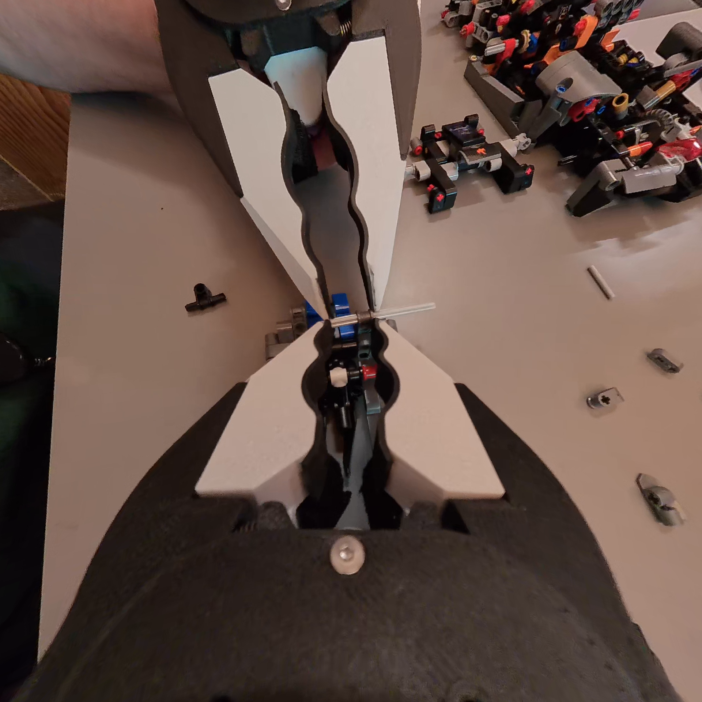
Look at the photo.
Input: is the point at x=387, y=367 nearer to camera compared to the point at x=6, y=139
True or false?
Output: true
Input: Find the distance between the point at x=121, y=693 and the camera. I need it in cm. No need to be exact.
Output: 4
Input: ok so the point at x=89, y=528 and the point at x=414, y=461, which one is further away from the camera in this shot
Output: point at x=89, y=528
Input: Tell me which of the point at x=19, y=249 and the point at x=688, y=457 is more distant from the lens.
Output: point at x=19, y=249
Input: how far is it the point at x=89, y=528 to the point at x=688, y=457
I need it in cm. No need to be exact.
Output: 30
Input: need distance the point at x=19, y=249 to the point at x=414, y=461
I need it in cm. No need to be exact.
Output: 39
